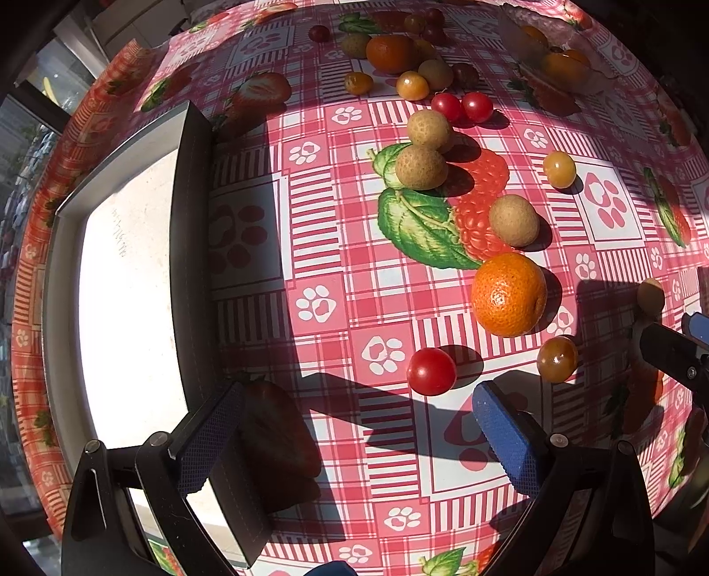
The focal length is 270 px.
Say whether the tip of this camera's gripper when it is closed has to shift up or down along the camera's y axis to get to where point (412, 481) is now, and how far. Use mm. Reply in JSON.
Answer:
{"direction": "down", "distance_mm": 57}

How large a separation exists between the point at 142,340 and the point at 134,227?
0.089 m

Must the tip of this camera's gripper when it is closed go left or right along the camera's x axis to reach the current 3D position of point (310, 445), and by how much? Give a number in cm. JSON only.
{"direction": "left", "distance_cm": 2.4}

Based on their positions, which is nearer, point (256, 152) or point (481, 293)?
point (481, 293)

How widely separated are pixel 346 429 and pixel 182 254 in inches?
4.71

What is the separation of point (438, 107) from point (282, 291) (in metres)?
0.144

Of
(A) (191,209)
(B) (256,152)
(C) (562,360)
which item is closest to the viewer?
(C) (562,360)

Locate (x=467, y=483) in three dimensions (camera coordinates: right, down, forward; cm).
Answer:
(5.8, 9.5, 11.2)

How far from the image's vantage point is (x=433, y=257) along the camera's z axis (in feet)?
0.428

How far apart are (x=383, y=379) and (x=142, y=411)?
0.162m

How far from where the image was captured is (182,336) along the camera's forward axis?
0.345 feet

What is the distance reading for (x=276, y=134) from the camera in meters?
0.153

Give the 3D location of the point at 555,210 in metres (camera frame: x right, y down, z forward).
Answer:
(0.120, -0.056, 0.127)

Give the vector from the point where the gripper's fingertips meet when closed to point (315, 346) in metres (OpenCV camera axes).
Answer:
(-0.020, -0.013, 0.000)

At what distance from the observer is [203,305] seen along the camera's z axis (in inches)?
5.06

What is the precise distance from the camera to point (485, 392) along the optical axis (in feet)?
0.317

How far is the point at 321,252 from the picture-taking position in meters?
0.137

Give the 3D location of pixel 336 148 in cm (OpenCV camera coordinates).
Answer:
(-1.3, -9.2, 14.6)

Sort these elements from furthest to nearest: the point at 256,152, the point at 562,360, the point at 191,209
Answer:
the point at 256,152 > the point at 191,209 > the point at 562,360

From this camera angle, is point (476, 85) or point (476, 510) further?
point (476, 85)

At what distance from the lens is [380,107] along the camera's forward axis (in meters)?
0.149

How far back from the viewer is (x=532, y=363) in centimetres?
11.8

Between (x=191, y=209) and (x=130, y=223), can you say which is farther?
(x=130, y=223)

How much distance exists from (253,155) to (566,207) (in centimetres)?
20.4

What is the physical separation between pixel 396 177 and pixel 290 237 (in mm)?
67

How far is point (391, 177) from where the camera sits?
13.9cm

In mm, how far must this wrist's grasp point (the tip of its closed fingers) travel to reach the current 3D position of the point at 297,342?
33
